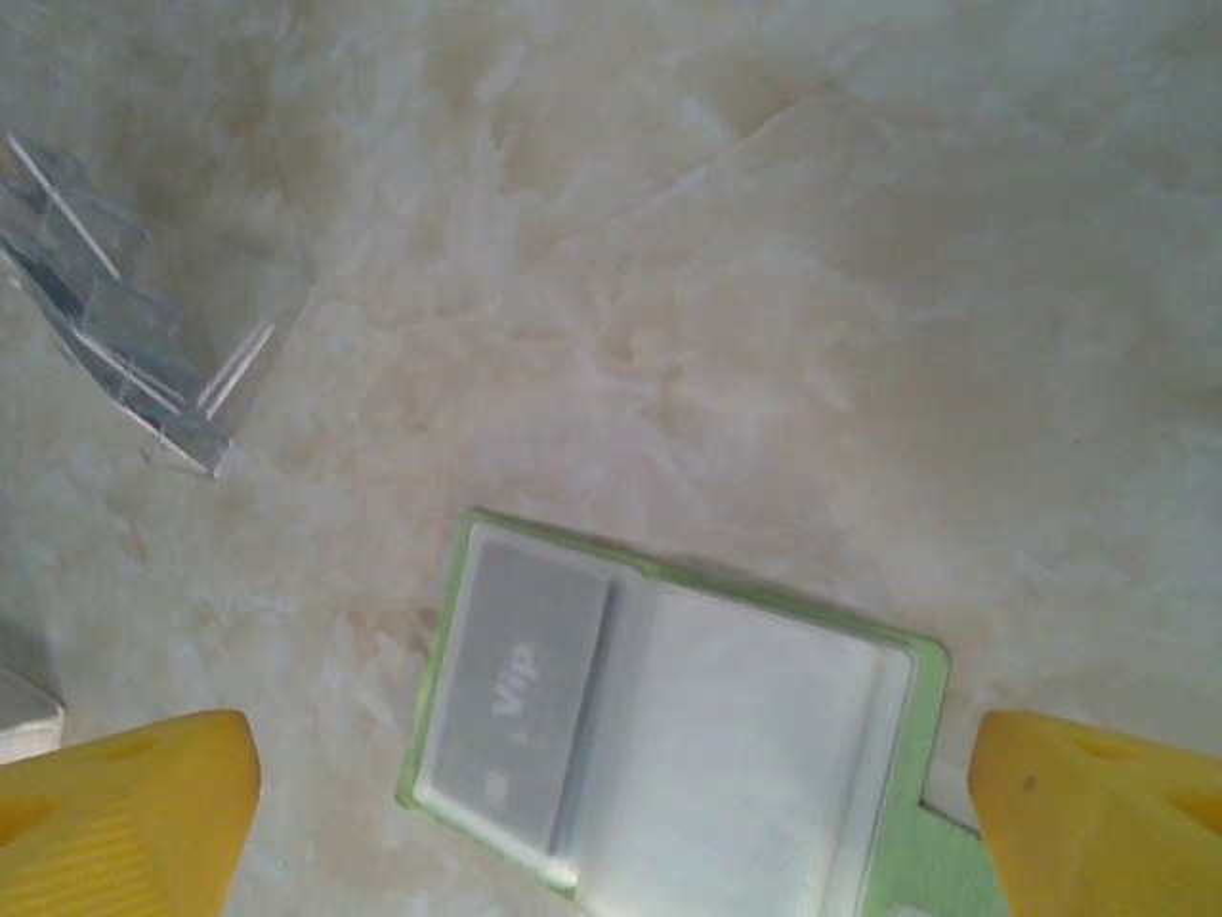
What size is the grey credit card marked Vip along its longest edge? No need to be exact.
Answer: 86 mm
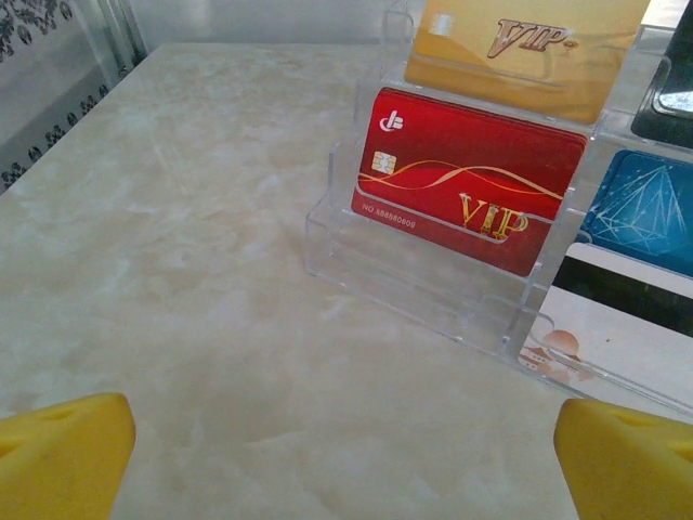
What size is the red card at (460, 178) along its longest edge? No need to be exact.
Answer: 81 mm
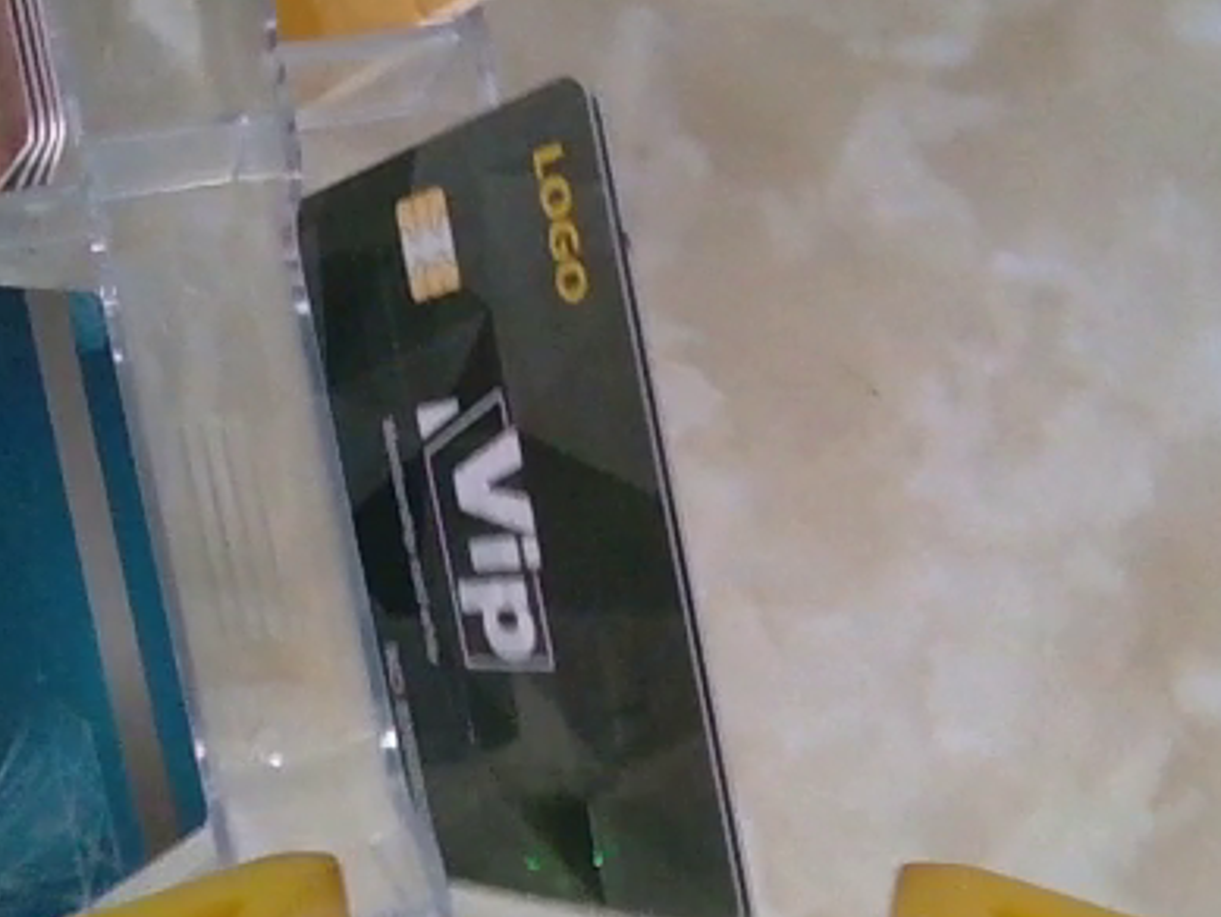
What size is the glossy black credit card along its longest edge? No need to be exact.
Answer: 83 mm
